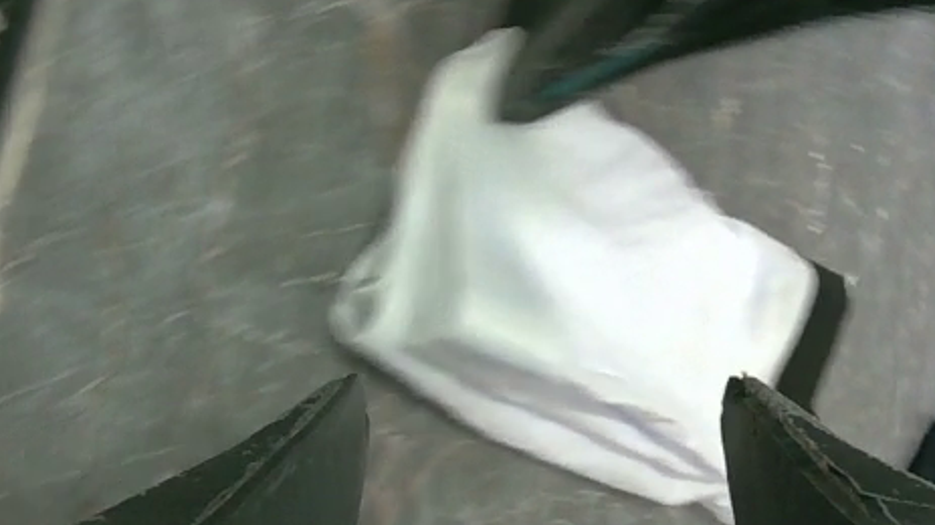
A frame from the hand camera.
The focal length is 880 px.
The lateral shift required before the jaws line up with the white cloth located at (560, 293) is 0.3 cm right.
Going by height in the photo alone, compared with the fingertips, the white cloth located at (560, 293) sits higher.
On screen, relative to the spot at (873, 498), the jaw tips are higher.
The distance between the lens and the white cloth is 21.8 cm.
